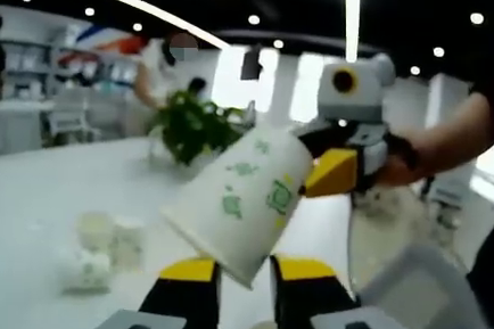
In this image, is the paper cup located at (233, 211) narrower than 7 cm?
Yes
